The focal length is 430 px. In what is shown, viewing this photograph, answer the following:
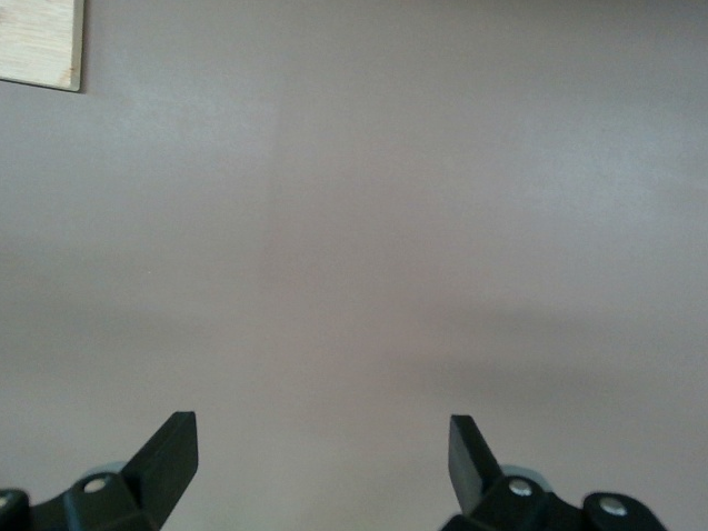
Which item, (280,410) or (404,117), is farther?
(280,410)

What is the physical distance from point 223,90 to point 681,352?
66.0cm

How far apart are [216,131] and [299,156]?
103mm

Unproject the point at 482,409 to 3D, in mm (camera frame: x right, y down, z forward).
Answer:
(171, 191, 566)

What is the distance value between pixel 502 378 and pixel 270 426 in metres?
0.314

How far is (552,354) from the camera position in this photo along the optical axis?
55.2cm

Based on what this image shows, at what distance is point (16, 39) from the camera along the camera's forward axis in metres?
0.485

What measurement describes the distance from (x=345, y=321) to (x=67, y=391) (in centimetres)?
38.4

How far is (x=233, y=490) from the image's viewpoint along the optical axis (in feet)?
1.941

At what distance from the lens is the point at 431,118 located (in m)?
0.505

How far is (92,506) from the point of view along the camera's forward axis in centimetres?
10.2

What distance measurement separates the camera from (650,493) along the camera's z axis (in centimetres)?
58.3

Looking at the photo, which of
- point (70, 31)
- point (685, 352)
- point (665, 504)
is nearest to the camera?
point (70, 31)

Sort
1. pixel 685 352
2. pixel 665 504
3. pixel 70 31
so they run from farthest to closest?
pixel 665 504
pixel 685 352
pixel 70 31

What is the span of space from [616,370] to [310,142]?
48.7cm

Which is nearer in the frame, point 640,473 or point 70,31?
point 70,31

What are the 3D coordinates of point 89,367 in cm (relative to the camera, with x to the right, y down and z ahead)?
(-34.8, 13.4, 56.3)

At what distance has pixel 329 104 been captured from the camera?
1.652 ft

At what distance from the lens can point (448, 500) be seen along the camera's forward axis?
0.589 metres

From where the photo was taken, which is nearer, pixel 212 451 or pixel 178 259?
pixel 178 259

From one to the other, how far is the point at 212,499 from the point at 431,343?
0.375 m

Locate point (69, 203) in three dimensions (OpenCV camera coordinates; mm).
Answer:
(-350, -76, 527)

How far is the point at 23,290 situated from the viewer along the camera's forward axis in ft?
1.792
